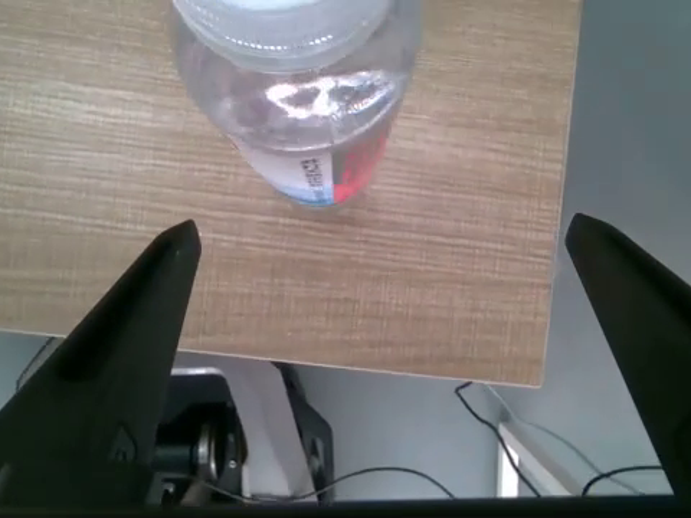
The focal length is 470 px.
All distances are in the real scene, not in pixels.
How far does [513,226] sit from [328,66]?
0.21 metres

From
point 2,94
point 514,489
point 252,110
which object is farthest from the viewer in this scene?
point 514,489

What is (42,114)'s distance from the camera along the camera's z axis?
0.26 metres

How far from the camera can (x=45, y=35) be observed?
25.8 centimetres

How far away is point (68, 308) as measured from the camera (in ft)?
0.85

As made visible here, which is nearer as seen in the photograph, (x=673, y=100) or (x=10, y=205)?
(x=10, y=205)

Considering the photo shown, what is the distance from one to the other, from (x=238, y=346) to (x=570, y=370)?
94.8 cm

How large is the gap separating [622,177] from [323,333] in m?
1.04

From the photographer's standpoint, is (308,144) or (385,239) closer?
(308,144)

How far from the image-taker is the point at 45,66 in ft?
0.85

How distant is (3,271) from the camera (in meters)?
0.26

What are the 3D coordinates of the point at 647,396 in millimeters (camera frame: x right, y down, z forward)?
(59, 27, 91)

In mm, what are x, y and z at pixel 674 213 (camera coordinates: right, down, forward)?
(748, -103, 1055)

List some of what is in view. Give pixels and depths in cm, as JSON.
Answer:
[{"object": "bottle", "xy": [301, 87], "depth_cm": 9.1}]

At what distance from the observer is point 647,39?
1.05 m

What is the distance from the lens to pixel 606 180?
3.434 ft

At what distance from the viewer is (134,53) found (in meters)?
0.26

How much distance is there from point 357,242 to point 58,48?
0.656ft
